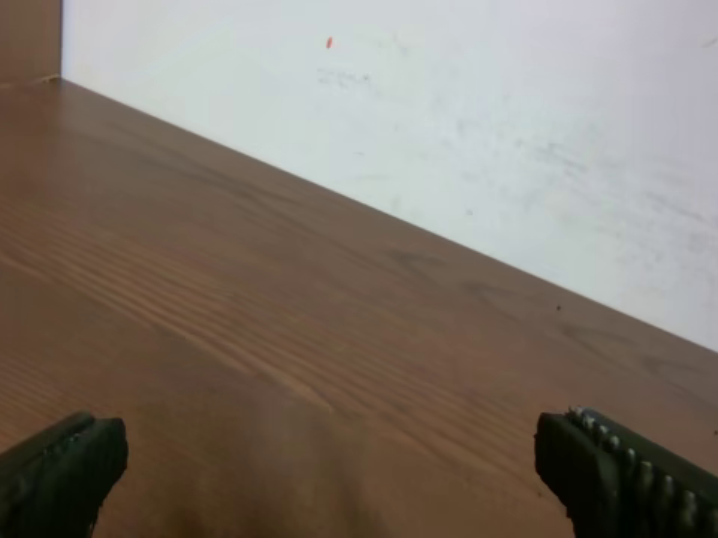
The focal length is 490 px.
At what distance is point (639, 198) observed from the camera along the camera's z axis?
559 millimetres

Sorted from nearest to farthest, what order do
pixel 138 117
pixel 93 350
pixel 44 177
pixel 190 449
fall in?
pixel 190 449, pixel 93 350, pixel 44 177, pixel 138 117

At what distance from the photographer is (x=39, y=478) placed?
0.07 metres

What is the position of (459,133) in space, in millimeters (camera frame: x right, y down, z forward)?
(116, -157, 571)

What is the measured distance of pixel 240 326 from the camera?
0.36 metres

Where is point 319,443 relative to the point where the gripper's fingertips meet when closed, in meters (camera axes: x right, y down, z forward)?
(-0.019, 0.074, 0.203)

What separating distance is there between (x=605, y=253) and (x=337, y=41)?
402 millimetres

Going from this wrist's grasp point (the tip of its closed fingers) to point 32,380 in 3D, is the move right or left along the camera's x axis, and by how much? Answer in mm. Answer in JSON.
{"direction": "left", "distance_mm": 179}

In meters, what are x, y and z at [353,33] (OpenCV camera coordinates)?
(-0.007, -0.267, 0.549)

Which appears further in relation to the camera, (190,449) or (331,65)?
(331,65)

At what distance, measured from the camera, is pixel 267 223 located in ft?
1.65

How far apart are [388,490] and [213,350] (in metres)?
0.15

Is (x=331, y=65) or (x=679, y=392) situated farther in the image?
(x=331, y=65)

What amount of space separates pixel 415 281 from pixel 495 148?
0.19m

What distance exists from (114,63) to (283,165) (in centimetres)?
26.3

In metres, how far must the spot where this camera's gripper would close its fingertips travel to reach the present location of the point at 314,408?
0.23

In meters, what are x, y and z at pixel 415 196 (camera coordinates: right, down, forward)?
(0.069, -0.090, 0.612)

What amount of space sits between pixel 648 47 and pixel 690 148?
0.12 meters

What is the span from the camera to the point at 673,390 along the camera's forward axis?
19.82 inches

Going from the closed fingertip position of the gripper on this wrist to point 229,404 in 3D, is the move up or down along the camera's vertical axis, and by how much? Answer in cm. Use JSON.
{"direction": "down", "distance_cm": 5.1}

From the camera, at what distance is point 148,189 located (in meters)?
0.48

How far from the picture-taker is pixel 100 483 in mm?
92

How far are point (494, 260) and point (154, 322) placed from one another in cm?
42.8

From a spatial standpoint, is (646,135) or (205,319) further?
(646,135)

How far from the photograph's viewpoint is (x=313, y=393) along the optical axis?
0.33 metres

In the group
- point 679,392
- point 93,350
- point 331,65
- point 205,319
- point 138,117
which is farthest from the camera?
point 138,117

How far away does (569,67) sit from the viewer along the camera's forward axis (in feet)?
1.71
